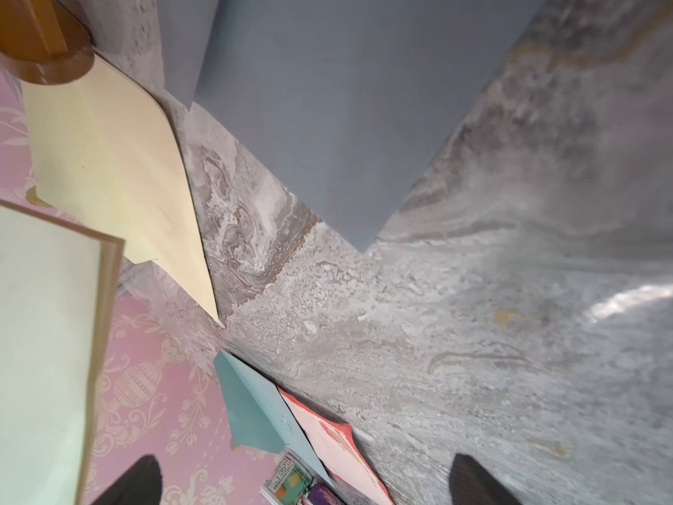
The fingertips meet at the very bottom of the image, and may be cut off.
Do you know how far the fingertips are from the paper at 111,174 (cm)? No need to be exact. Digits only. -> 29
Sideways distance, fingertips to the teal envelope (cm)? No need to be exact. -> left: 6
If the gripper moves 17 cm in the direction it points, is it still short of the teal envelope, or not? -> Yes
